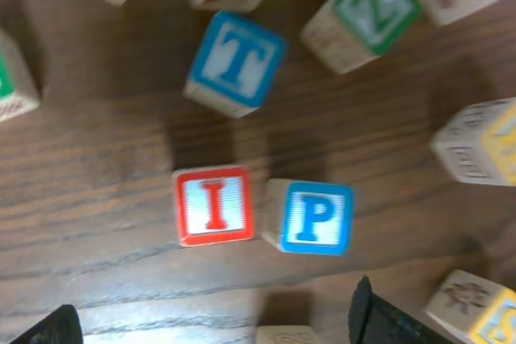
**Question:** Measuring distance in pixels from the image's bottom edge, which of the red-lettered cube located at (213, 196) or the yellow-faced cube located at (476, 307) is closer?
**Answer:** the yellow-faced cube

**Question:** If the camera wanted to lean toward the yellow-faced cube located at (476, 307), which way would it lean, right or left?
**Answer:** right

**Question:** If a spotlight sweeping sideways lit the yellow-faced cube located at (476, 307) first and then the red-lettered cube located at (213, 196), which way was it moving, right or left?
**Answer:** left

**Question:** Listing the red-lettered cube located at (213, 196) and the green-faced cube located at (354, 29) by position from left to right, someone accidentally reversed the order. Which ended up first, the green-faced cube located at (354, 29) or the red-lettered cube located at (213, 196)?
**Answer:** the green-faced cube

